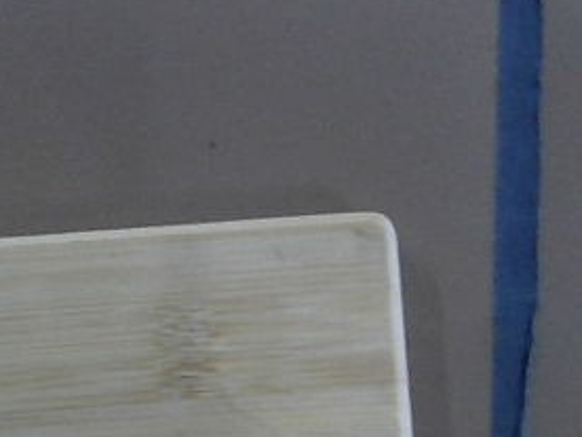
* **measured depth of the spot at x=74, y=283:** 19.2 cm.
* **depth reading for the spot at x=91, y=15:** 21.5 cm.
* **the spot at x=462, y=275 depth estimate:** 21.3 cm.
